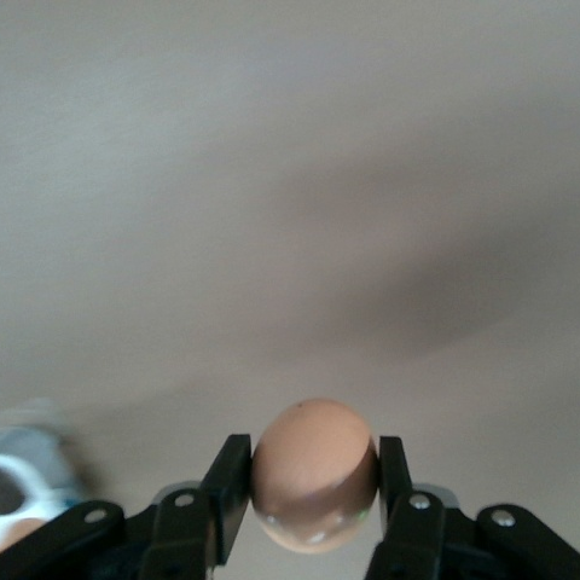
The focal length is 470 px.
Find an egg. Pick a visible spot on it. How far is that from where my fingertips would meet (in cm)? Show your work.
Where the fingertips would meet: at (316, 462), depth ≈ 16.4 cm
Egg: at (313, 475), depth ≈ 14.2 cm
Forward = object depth − fingertip depth = 14.2 − 16.4 = -2.2 cm
Right of the fingertips ≈ 0.1 cm
Down from the fingertips ≈ -0.4 cm
Distance = √(forward² + right² + down²) = √((-2.2)² + 0.1² + (-0.4)²) = 2.2 cm
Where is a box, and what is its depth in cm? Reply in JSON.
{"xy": [1, 482], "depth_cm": 27.3}
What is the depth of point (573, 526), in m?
0.375
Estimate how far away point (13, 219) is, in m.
0.261
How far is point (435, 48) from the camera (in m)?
0.256
